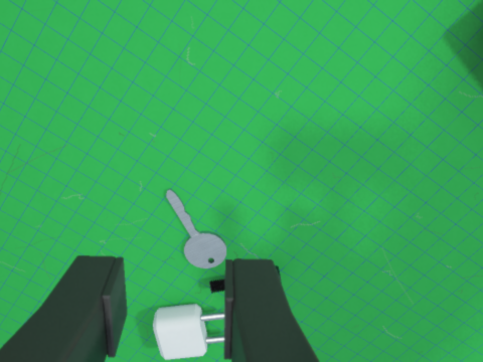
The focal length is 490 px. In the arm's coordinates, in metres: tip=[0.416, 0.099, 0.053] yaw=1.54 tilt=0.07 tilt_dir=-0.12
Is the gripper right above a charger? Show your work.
Charger: at (183, 331)
Spot straight below the gripper: (204, 90)
Error right in the image ≈ -0.012 m
Error up in the image ≈ -0.142 m
Image right, in the arm's axes = (cos(yaw), sin(yaw)) = (cos(1.54), sin(1.54)) = (0.031, 1.000)
Image up, in the arm's axes = (-sin(yaw), cos(yaw)) = (-1.000, 0.031)
Move = error right × image right + error up × image up = -0.012 × (0.031, 1.000) + (-0.142) × (-1.000, 0.031) = (0.142, -0.016) m
Goal = tip + move = (0.416, 0.099) + (0.142, -0.016) = (0.558, 0.083) m
Length of the move = √(0.142² + (-0.016)²) = 0.143 m
Lined up (within 0.02 m)? 0.143 ≥ 0.02, so no
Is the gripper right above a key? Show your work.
Key: at (197, 239)
Spot straight below the gripper: (204, 90)
Error right in the image ≈ -0.004 m
Error up in the image ≈ -0.088 m
Image right, in the arm's axes = (cos(yaw), sin(yaw)) = (cos(1.54), sin(1.54)) = (0.031, 1.000)
Image up, in the arm's axes = (-sin(yaw), cos(yaw)) = (-1.000, 0.031)
Move = error right × image right + error up × image up = -0.004 × (0.031, 1.000) + (-0.088) × (-1.000, 0.031) = (0.088, -0.007) m
Goal = tip + move = (0.416, 0.099) + (0.088, -0.007) = (0.504, 0.092) m
Length of the move = √(0.088² + (-0.007)²) = 0.088 m
Lined up (within 0.02 m)? 0.088 ≥ 0.02, so no
